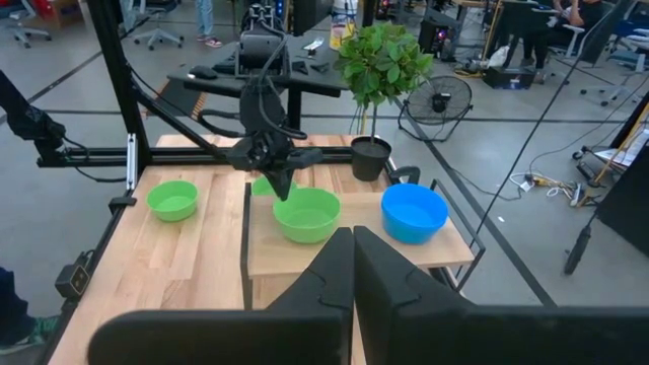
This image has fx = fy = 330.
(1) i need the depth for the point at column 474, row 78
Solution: 4.32 m
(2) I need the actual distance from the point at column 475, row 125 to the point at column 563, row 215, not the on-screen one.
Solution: 1.27 m
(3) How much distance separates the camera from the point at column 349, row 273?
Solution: 0.07 m
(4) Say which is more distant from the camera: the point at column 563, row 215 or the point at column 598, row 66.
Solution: The point at column 598, row 66
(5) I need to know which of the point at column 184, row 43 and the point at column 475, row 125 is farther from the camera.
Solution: The point at column 184, row 43
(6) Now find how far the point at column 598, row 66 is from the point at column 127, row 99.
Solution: 6.09 m
